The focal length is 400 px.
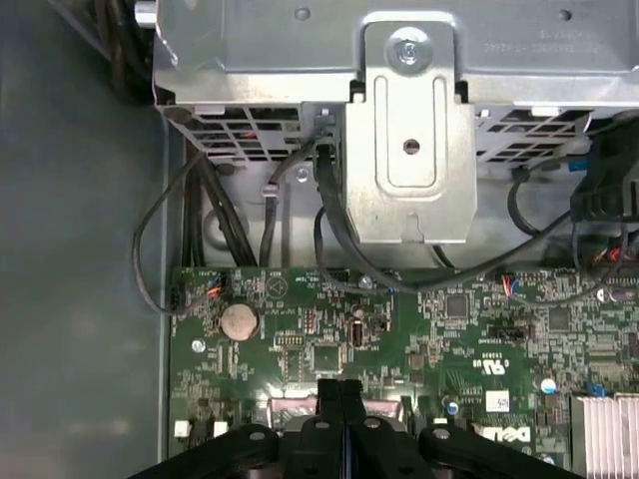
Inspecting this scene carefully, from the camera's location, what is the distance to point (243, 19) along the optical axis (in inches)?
5.89

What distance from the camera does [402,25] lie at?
14.8 cm

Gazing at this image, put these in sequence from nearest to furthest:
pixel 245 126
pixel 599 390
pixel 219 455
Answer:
pixel 219 455, pixel 245 126, pixel 599 390

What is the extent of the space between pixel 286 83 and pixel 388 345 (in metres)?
0.148

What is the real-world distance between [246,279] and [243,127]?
8.7cm

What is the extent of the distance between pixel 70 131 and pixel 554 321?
0.250m

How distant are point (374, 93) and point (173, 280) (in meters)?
0.149

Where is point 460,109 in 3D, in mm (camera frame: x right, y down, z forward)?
(54, -50, 147)

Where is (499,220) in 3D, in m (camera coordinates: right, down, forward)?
(0.111, -0.015, 0.240)

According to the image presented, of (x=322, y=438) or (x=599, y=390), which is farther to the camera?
(x=599, y=390)

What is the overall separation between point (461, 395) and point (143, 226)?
7.55 inches

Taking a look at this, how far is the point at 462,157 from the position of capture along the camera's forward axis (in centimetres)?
14.6

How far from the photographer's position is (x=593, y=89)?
0.150 meters

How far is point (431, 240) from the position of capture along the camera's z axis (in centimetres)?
14.4

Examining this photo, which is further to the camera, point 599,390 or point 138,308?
point 599,390

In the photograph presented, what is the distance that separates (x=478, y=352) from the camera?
222 mm

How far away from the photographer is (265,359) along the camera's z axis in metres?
0.223

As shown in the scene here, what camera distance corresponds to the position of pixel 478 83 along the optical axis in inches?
5.89

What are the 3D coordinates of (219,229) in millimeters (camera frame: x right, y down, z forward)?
(-60, -9, 242)

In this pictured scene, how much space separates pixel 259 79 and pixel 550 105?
113 mm

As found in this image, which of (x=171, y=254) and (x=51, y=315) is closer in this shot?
(x=51, y=315)

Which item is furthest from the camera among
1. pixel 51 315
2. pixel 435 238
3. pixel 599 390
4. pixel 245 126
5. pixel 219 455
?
pixel 599 390

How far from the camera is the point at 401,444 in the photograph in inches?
3.88
